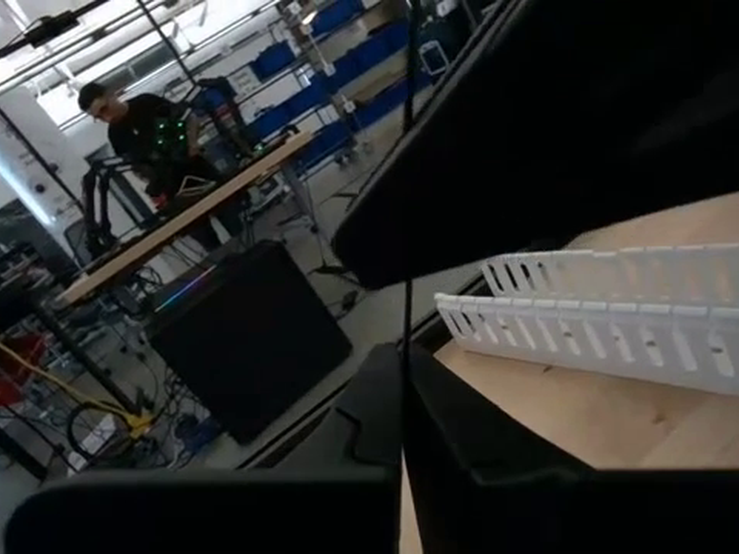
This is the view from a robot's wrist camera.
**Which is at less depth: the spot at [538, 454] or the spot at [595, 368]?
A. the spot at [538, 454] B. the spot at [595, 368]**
A. the spot at [538, 454]

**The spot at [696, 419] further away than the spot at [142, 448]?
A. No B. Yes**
A. No

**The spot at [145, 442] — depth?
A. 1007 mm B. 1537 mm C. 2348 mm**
C. 2348 mm

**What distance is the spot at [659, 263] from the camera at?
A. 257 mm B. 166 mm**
A. 257 mm

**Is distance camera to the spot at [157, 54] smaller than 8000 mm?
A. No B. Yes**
B. Yes

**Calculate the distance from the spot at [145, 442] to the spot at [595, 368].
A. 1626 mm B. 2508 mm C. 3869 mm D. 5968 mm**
B. 2508 mm

